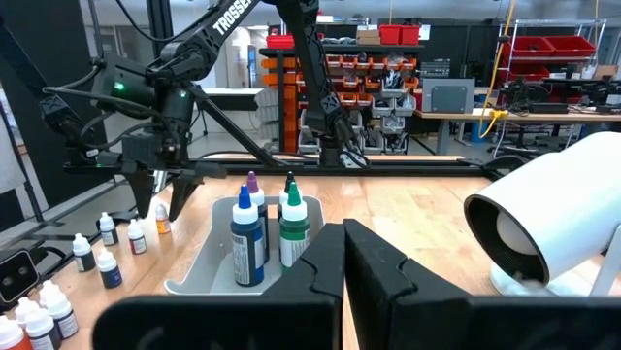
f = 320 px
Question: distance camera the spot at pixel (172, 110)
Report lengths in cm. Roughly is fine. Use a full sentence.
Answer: From where the picture was taken, the spot at pixel (172, 110) is about 45 cm away.

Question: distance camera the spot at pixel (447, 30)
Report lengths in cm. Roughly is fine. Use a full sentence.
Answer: From where the picture was taken, the spot at pixel (447, 30) is about 370 cm away.

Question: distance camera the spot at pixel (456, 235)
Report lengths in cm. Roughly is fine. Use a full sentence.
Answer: From where the picture was taken, the spot at pixel (456, 235) is about 48 cm away.

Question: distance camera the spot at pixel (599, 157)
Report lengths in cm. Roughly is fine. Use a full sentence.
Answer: From where the picture was taken, the spot at pixel (599, 157) is about 30 cm away.

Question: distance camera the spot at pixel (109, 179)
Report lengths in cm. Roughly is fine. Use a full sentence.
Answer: From where the picture was taken, the spot at pixel (109, 179) is about 291 cm away.

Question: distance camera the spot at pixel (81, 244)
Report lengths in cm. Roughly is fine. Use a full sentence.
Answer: From where the picture was taken, the spot at pixel (81, 244) is about 39 cm away.

